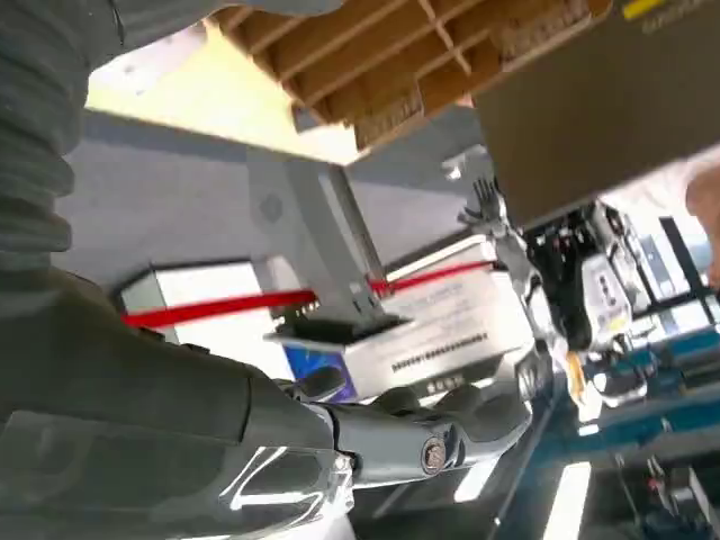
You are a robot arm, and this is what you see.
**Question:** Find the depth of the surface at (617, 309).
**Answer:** 201 cm

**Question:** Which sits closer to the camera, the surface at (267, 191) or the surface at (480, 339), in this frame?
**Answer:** The surface at (267, 191)

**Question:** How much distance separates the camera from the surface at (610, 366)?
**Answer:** 211 cm

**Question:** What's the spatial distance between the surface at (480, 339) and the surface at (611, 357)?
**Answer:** 577 cm

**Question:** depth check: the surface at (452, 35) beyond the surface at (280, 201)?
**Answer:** No

